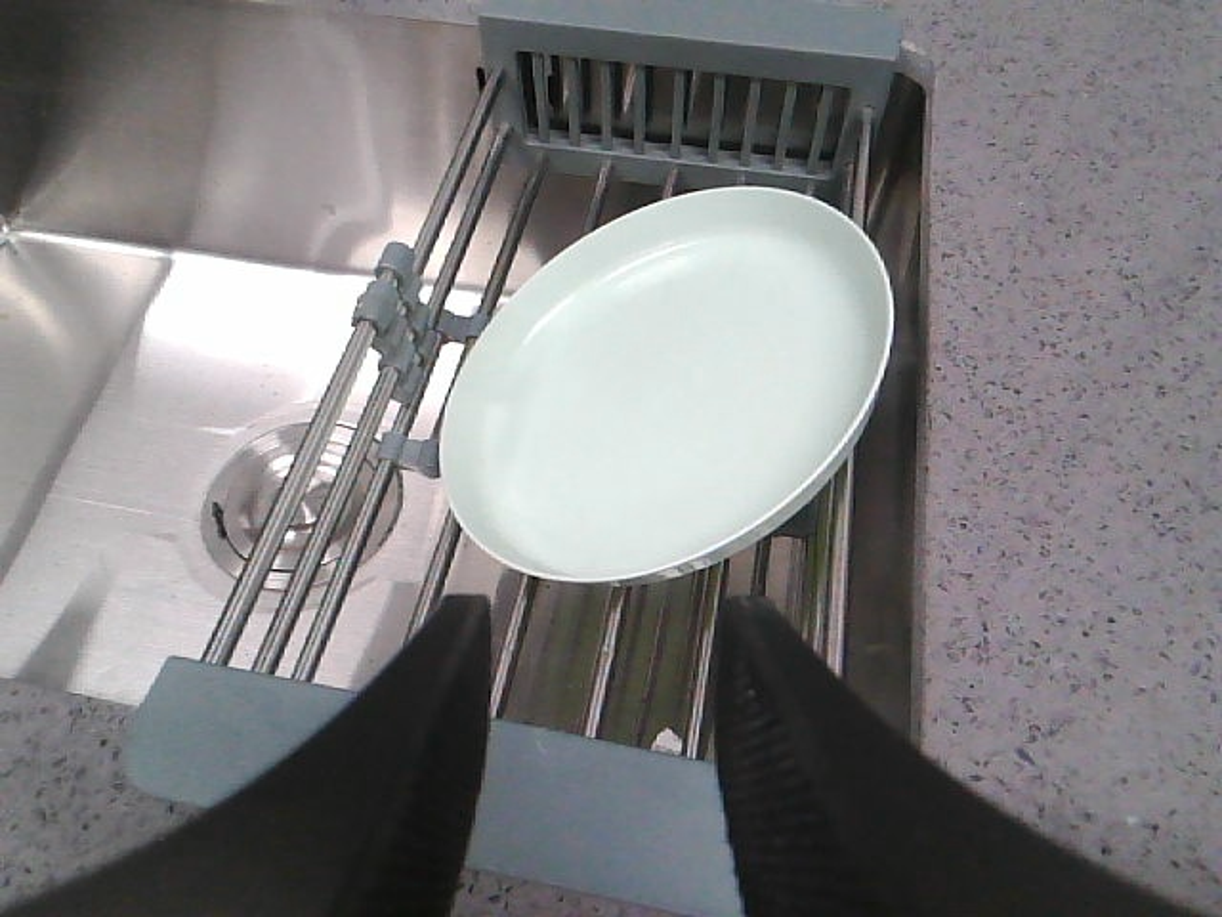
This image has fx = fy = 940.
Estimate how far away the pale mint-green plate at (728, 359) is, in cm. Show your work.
Actual span ≈ 17.5 cm
Endpoints: (449, 499), (889, 279)
Span in the image = √((889 - 449)² + (499 - 279)²) = 492 px
Distance from the camera = focal length · actual span / span in the image = 940 · 17.5 / 492 = 33.4 cm
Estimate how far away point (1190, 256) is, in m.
0.334
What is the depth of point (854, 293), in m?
0.329
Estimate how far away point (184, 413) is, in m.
0.551
